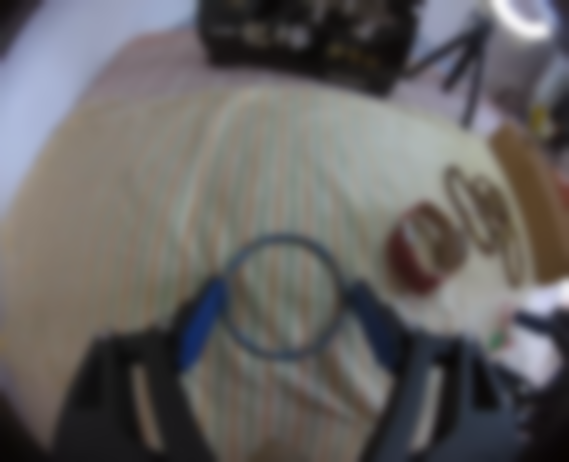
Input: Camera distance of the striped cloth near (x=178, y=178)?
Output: approx. 13.5 cm
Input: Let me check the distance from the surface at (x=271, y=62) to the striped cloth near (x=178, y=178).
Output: approx. 17.3 cm
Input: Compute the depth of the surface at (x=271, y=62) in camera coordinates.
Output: approx. 19.7 cm
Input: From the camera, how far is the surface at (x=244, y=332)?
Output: approx. 10.5 cm
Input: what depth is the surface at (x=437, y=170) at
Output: approx. 16.8 cm
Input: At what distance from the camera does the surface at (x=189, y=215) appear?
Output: approx. 12.6 cm
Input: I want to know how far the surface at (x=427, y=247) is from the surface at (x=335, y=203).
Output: approx. 7.9 cm
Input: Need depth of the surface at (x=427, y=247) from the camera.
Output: approx. 13.7 cm
